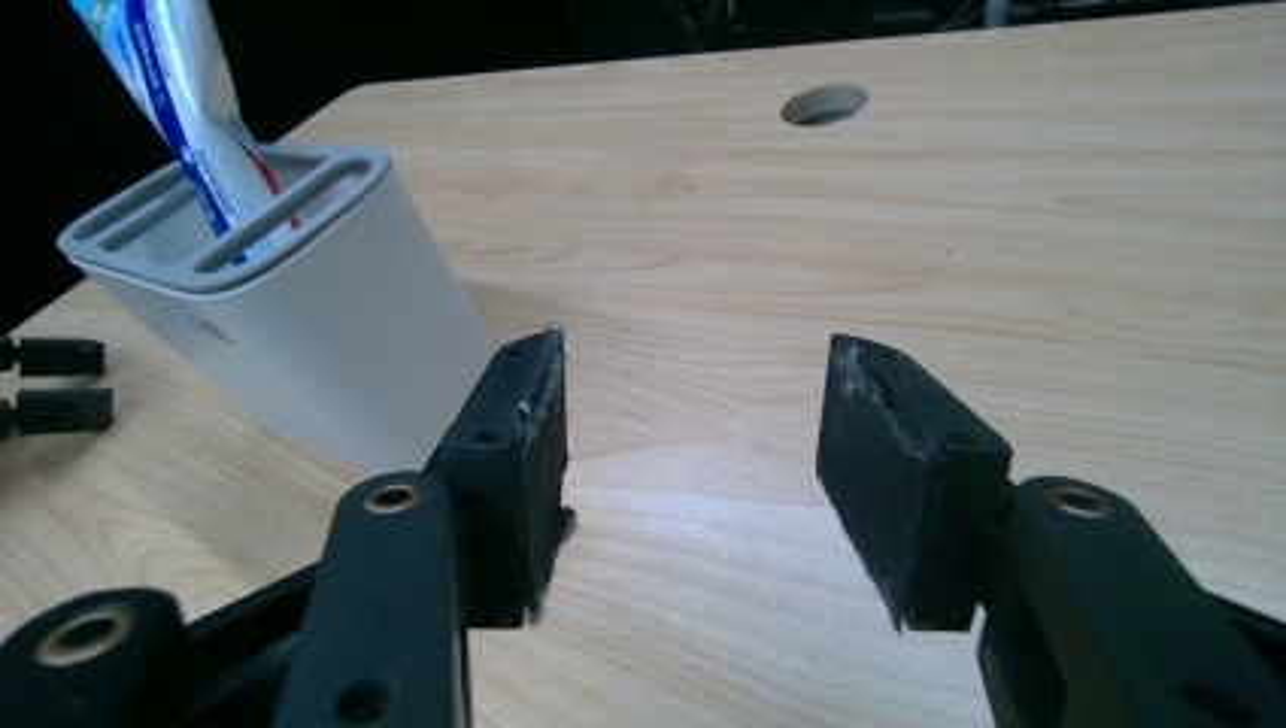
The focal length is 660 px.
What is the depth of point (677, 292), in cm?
30.6
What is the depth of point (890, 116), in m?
0.361
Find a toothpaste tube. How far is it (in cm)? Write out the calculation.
Position in the image: (153, 34)
Edge pixels: (147, 118), (227, 67)
Size in pixels = √((227 − 147)² + (118 − 67)²) = 95 px
Actual size ≈ 3.2 cm
Depth = focal length × actual size / size in pixels = 660 × 3.2 / 95 = 22.2 cm
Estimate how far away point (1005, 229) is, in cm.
27.3
